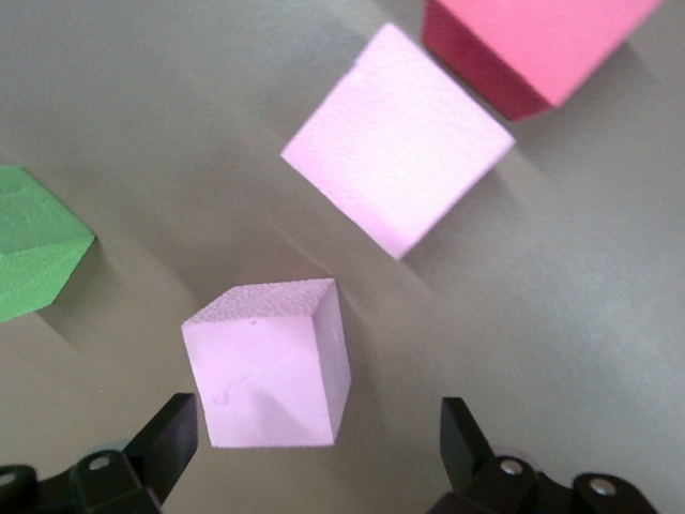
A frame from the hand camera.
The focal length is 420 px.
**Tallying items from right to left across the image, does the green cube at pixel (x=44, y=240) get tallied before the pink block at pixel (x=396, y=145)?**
no

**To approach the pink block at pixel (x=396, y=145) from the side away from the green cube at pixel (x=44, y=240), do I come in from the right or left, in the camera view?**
right

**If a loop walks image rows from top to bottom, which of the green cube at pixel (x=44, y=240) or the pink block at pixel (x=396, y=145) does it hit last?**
the green cube

